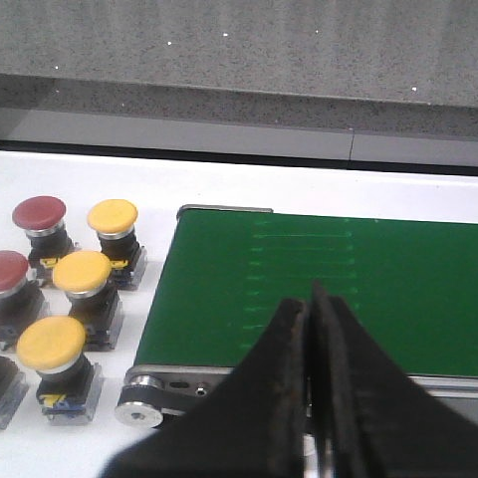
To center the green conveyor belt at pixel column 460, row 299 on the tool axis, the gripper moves 11.5 centimetres right and 10.9 centimetres down.
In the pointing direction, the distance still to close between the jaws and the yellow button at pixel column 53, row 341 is 16.5 centimetres.
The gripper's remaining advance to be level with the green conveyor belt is 21.7 centimetres.
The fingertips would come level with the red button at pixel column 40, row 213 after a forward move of 27.5 centimetres.
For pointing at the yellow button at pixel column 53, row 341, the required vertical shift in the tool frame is down.
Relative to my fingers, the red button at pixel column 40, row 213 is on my left.
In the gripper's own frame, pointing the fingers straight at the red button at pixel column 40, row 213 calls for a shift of 20.8 centimetres left and 6.2 centimetres down.
